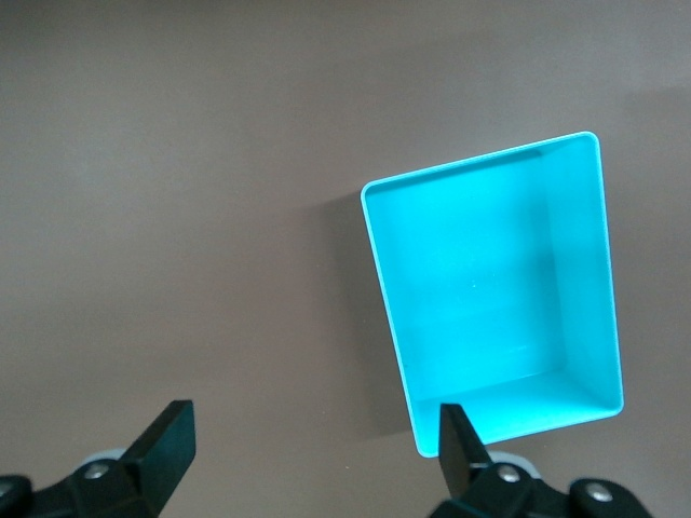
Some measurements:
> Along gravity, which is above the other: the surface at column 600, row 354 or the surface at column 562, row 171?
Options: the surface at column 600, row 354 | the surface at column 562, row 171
the surface at column 600, row 354
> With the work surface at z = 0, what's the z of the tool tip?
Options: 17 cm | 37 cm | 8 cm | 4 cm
37 cm
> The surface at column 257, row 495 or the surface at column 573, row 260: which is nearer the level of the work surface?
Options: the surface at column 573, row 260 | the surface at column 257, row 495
the surface at column 257, row 495
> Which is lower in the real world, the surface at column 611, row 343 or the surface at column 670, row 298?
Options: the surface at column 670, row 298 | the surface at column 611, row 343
the surface at column 670, row 298
